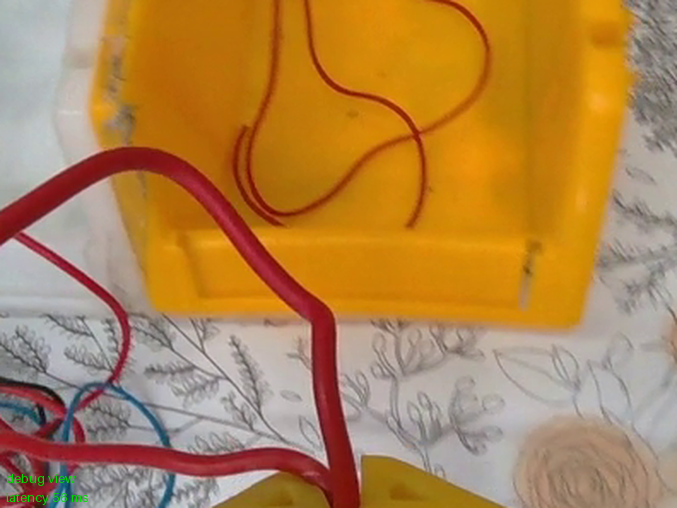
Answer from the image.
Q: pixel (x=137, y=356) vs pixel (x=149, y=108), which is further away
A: Pixel (x=137, y=356)
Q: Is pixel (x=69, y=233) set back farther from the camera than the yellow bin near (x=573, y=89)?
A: Yes
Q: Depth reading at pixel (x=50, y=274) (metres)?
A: 0.196 m
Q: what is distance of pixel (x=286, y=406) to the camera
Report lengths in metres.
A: 0.212 m
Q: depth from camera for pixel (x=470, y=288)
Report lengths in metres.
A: 0.176 m
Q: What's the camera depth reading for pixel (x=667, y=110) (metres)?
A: 0.214 m
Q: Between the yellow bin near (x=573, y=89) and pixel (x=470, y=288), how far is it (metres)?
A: 0.056 m
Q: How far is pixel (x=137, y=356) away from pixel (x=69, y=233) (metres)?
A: 0.054 m
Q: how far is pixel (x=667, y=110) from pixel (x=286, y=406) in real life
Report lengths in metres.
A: 0.155 m
